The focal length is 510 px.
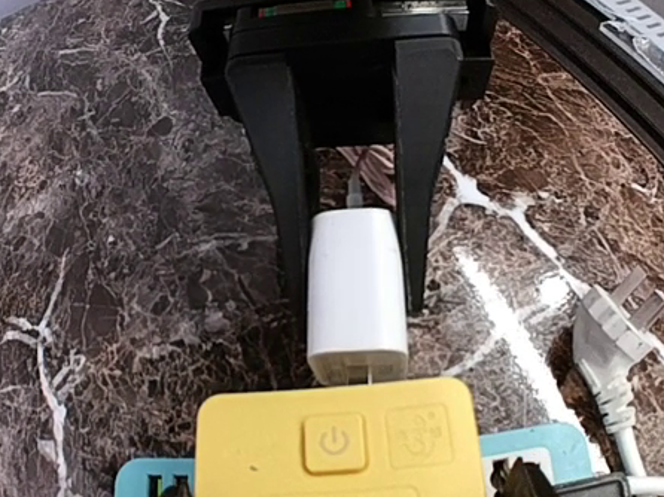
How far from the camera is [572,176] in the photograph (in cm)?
24.0

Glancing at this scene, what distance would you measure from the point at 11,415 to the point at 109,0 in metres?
0.361

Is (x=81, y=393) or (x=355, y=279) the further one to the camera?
(x=81, y=393)

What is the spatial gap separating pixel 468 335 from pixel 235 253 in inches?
4.33

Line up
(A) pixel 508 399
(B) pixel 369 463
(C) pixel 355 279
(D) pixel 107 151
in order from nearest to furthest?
(B) pixel 369 463 → (C) pixel 355 279 → (A) pixel 508 399 → (D) pixel 107 151

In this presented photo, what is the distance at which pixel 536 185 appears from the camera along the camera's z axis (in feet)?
0.784

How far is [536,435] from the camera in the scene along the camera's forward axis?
14.9 cm

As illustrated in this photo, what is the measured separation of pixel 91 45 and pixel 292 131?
0.301 metres

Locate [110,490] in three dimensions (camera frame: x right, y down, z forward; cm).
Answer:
(-8.9, 9.8, 17.8)

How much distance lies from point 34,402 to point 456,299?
19.4 centimetres

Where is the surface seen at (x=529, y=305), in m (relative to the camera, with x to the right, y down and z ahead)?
(0.084, 0.024, 0.206)

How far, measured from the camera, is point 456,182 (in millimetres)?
244

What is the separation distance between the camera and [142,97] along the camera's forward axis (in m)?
0.304

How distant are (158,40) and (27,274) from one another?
0.198 meters

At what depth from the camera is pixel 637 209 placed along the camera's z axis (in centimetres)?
22.6

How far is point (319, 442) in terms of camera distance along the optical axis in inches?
3.82

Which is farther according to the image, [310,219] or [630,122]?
[630,122]

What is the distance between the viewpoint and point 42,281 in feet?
0.770

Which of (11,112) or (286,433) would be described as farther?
(11,112)

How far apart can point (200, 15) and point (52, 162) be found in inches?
7.22

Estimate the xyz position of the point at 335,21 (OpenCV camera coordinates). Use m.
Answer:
(0.002, -0.069, 0.145)

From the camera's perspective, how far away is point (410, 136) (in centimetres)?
14.0

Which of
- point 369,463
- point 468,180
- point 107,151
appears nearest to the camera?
point 369,463
